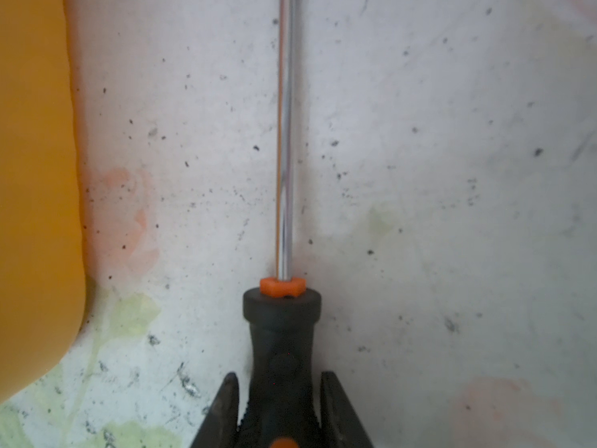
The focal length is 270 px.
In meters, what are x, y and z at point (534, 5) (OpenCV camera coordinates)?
(0.067, -0.059, 0.083)

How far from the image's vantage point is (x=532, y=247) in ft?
0.287

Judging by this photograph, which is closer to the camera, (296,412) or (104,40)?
(296,412)

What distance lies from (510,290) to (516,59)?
65mm

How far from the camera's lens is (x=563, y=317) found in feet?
0.289

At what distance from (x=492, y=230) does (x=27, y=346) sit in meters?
0.155

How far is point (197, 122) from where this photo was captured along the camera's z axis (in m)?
0.099

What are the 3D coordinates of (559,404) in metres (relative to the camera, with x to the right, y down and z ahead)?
(0.082, 0.054, 0.090)

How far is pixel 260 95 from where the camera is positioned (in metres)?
0.095

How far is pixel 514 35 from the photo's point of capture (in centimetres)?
8.4

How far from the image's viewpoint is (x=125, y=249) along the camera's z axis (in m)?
0.107

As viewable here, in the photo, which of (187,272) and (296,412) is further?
(187,272)

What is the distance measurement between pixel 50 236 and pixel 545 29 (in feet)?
0.557

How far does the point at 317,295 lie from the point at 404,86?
2.68 inches

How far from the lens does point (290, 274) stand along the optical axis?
0.090m

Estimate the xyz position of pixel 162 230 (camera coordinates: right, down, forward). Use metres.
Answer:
(-0.055, 0.003, 0.104)

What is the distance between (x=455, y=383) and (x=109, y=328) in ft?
0.446

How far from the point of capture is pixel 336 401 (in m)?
0.078

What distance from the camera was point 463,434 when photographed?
93 mm

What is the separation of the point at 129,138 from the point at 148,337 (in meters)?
0.076
